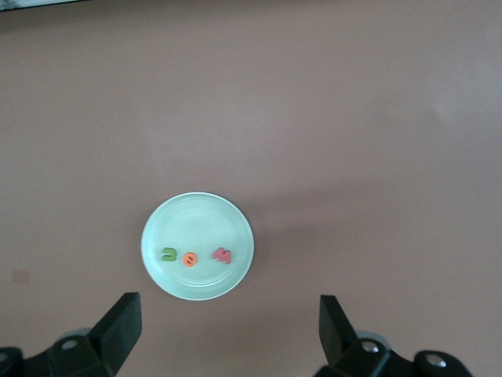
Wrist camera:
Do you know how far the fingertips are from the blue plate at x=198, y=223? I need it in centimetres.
Distance is 40.6 cm.
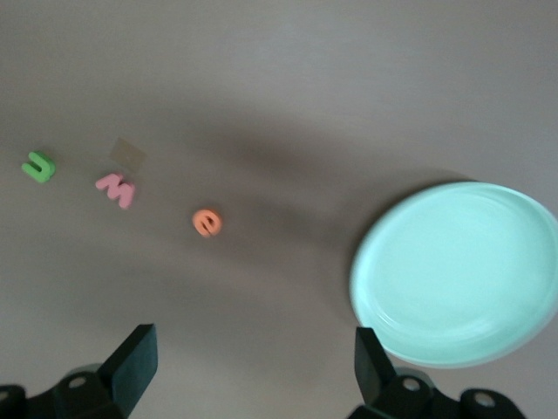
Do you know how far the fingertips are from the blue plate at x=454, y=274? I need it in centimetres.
Distance is 25.7 cm.
